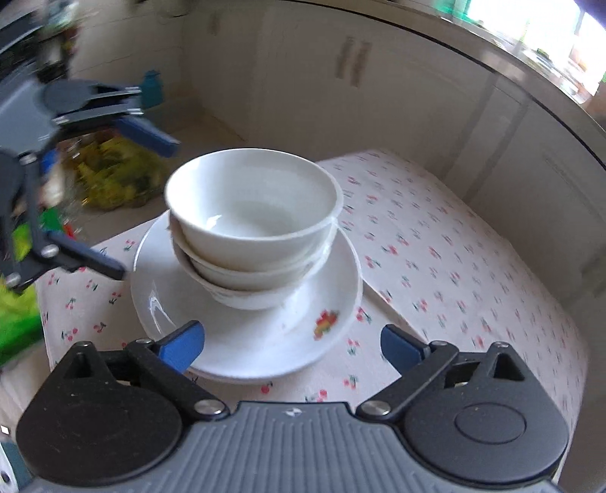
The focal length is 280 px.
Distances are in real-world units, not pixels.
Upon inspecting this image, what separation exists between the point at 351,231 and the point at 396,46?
56.3cm

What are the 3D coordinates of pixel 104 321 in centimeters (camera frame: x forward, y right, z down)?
(20.2, -16.4, 5.3)

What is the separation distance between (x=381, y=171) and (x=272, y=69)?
74.3cm

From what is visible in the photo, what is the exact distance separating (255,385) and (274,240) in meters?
0.12

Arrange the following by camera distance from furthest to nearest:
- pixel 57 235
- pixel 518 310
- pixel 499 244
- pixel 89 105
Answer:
pixel 499 244
pixel 518 310
pixel 89 105
pixel 57 235

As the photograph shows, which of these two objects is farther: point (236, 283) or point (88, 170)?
point (88, 170)

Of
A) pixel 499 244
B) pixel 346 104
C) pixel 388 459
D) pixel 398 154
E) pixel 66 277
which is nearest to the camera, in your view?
pixel 388 459

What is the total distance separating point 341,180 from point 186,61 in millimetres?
1555

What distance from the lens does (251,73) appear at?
0.95 m

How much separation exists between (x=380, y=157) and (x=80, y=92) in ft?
1.45

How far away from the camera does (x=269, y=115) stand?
100.6cm

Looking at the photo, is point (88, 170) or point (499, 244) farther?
point (88, 170)

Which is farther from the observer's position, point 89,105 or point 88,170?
point 88,170

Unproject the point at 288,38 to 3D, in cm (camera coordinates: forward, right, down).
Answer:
(73.1, -1.5, -74.2)

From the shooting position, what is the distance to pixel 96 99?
0.476 ft

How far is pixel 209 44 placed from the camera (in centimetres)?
104.7

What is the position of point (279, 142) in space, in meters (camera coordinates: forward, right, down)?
(1.035, -0.052, -0.457)

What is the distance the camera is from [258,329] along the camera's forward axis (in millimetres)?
213

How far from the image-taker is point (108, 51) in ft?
3.02

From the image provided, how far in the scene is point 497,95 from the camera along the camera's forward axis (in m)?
0.40

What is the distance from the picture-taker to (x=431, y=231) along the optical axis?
1.146 feet

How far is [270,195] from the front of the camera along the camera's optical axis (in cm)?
20.7

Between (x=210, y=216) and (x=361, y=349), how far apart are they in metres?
0.16
